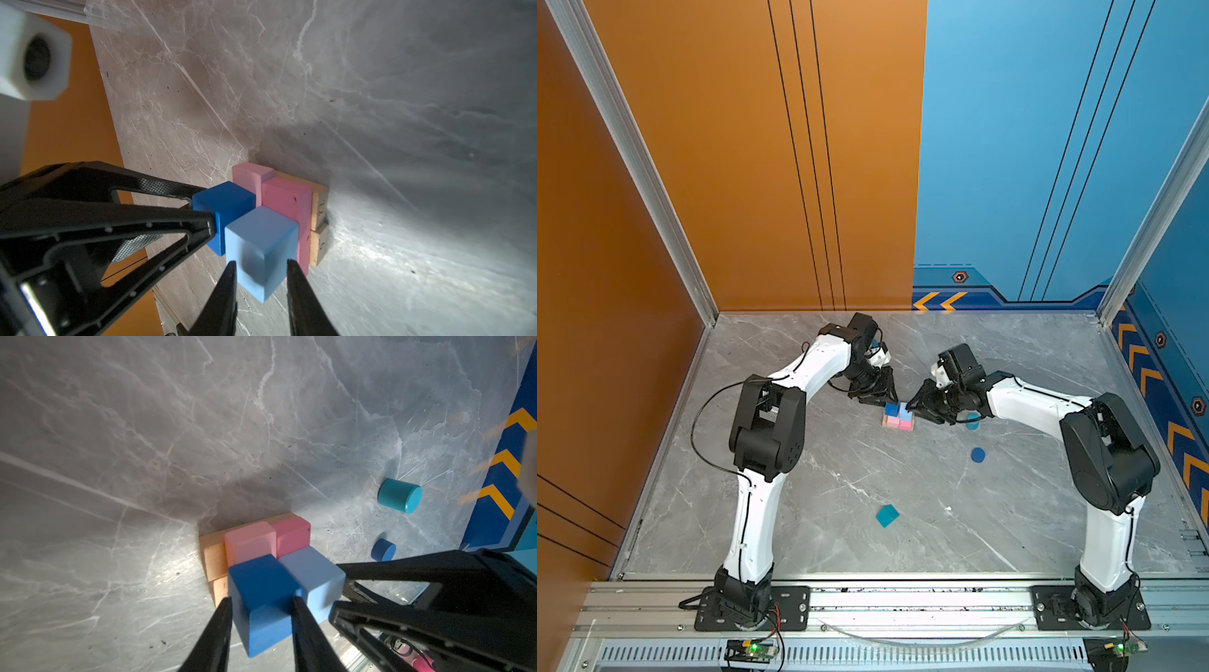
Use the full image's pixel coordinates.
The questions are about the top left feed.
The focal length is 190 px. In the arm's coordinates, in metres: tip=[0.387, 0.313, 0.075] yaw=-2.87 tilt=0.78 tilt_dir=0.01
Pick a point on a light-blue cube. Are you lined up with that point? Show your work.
Light-blue cube: pixel (261, 229)
Where the gripper would land if lowered straight down: (260, 270)
Gap right in the image ≈ -0.007 m
Gap up in the image ≈ 0.015 m
Image right, in the arm's axes = (cos(yaw), sin(yaw)) = (cos(-2.87), sin(-2.87)) = (-0.963, -0.268)
Image up, in the arm's axes = (-sin(yaw), cos(yaw)) = (0.268, -0.963)
Move = gap right * image right + gap up * image up = -0.007 * (-0.963, -0.268) + 0.015 * (0.268, -0.963) = (0.011, -0.013) m
Target = tip + move = (0.387, 0.313) + (0.011, -0.013) = (0.398, 0.300) m
Length of the move = sqrt(0.011^2 + (-0.013)^2) = 0.017 m
Lined up (within 0.02 m)? 0.017 < 0.02, so yes
